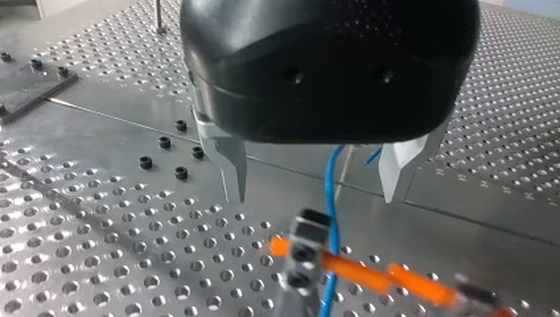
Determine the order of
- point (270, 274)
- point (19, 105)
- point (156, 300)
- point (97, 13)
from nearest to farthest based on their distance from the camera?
point (156, 300) → point (270, 274) → point (19, 105) → point (97, 13)

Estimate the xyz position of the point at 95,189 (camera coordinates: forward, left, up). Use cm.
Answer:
(29.5, 13.8, -1.4)

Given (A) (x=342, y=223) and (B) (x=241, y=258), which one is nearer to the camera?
(B) (x=241, y=258)

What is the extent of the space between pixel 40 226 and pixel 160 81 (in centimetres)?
21.2

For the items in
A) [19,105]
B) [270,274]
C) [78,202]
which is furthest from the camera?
[19,105]

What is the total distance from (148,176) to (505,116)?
40.3 cm

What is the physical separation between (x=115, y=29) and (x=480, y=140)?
1.478 feet

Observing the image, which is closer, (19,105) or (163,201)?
(163,201)

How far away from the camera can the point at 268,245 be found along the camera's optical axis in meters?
0.278

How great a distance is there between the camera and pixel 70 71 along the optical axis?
0.411m

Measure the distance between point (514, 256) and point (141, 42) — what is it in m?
0.451

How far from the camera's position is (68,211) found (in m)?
0.276

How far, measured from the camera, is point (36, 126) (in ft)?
1.125

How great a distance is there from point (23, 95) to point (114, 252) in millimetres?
209

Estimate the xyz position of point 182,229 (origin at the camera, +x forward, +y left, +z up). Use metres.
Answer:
(0.278, 0.070, -0.040)

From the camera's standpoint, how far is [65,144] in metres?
0.329

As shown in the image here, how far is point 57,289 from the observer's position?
0.754 feet

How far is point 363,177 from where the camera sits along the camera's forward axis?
350mm

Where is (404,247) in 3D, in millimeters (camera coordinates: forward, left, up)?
(294, -88, -56)

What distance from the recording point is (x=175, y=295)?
0.782 ft

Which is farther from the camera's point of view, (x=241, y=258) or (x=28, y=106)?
(x=28, y=106)

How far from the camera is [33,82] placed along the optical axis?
38.5 cm

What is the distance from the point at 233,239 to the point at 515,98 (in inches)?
16.86
